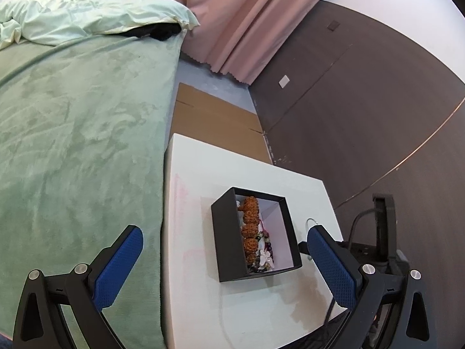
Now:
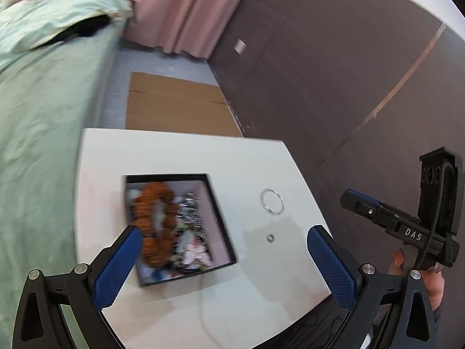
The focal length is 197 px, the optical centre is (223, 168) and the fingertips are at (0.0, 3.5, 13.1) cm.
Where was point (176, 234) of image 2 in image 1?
[257, 240]
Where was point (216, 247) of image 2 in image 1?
[280, 254]
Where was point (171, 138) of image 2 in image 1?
[246, 161]
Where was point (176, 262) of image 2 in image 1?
[255, 262]
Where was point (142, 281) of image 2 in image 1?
[237, 275]
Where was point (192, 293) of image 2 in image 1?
[256, 291]
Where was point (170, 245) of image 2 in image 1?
[254, 248]
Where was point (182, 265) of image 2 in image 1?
[257, 265]
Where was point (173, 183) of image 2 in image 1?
[259, 200]
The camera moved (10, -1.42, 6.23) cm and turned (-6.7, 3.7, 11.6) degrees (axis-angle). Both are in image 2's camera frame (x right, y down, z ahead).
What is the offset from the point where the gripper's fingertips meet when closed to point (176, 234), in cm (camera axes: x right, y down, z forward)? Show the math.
Same point in image 1: (257, 240)
Lens distortion: too large to triangulate
Depth by eye ≈ 21.9 cm
Right of the camera ≈ -5.6 cm
Down from the camera ≈ 7.8 cm
From the fingertips = (right, down, depth) - fingertips = (-5.6, 7.8, 21.9) - (0.0, 3.5, 13.1) = (-5.6, 4.3, 8.8) cm
Between the fingers? no
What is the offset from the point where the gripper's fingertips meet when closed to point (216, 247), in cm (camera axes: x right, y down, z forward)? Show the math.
Same point in image 1: (280, 254)
Lens distortion: too large to triangulate
Depth by eye ≈ 22.4 cm
Right of the camera ≈ -0.9 cm
Down from the camera ≈ 9.5 cm
From the fingertips = (right, down, depth) - fingertips = (-0.9, 9.5, 22.4) - (0.0, 3.5, 13.1) = (-0.9, 6.0, 9.3) cm
Between the fingers? no
